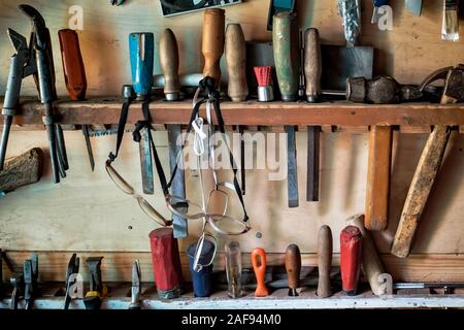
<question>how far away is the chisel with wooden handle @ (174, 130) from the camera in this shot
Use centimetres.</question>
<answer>119.6 centimeters</answer>
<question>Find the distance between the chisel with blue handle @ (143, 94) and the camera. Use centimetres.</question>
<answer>117.8 centimeters</answer>
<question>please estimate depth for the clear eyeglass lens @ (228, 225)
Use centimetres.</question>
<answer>130.6 centimeters</answer>
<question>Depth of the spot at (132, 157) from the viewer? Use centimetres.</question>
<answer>127.9 centimeters</answer>
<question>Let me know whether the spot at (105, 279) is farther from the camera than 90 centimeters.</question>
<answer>yes</answer>
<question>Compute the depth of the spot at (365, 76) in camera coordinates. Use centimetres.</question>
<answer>119.2 centimeters</answer>
